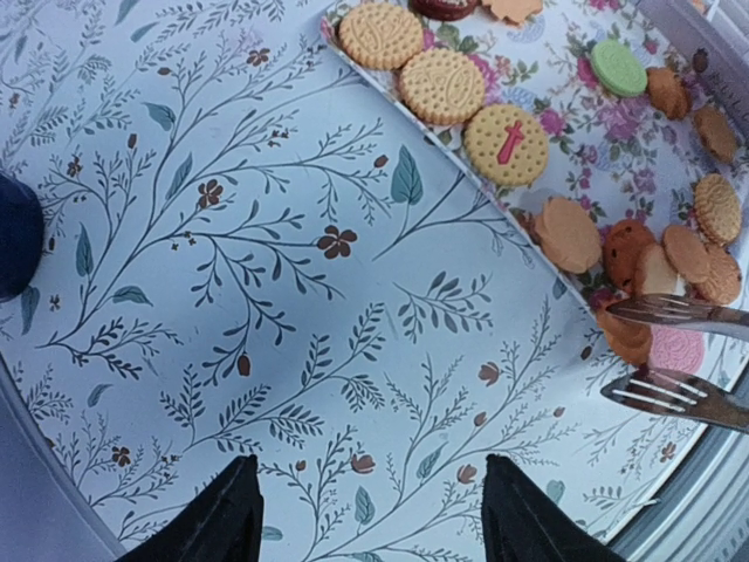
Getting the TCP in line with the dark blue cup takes 21cm to the left and 2cm up.
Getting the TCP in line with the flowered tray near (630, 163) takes 16cm to the right and 6cm up.
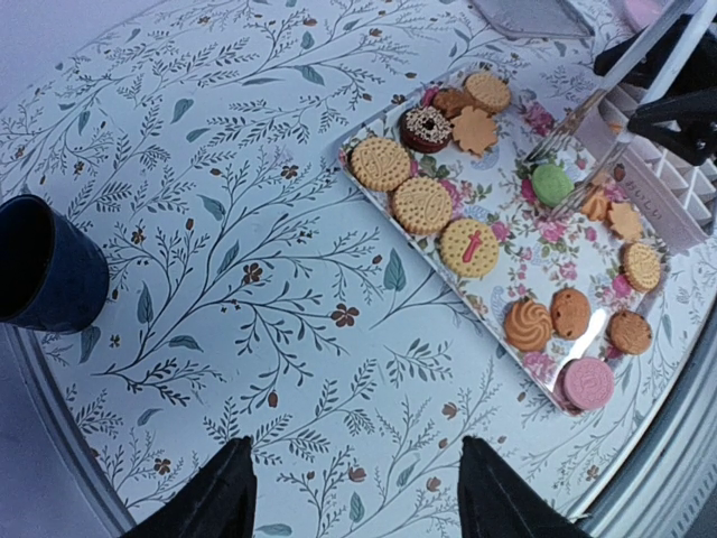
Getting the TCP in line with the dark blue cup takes 19cm to the left and 0cm up.
